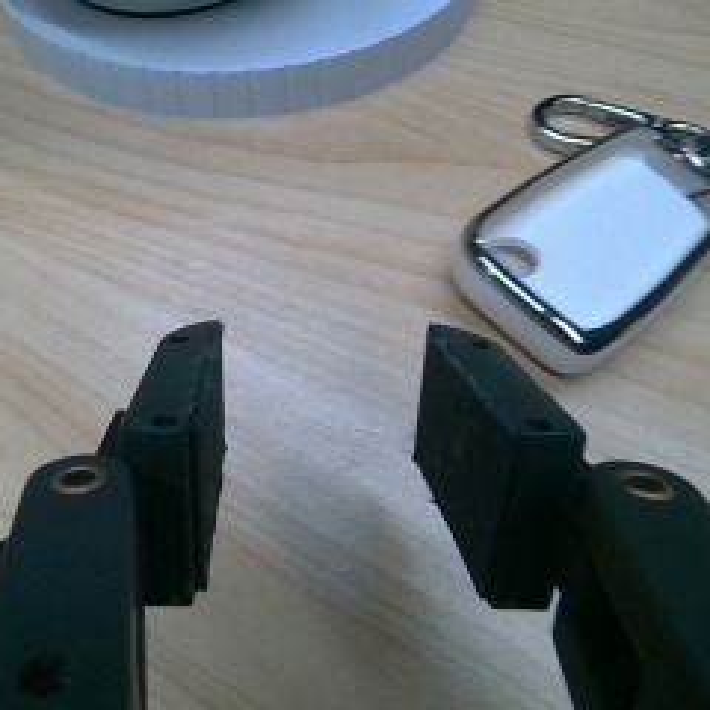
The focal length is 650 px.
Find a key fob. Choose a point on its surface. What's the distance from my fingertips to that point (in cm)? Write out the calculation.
Where the fingertips would meet: pixel (321, 392), depth ≈ 11.2 cm
Key fob: pixel (578, 255), depth ≈ 14.2 cm
Forward = object depth - fingertip depth = 14.2 - 11.2 = 3.0 cm
Right of the fingertips ≈ 5.9 cm
Down from the fingertips ≈ -2.8 cm
Straight-line distance = √(forward² + right² + down²) = √(3.0² + 5.9² + (-2.8)²) = 7.2 cm
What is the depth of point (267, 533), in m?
0.123
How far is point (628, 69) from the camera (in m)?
0.194
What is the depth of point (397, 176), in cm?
17.3
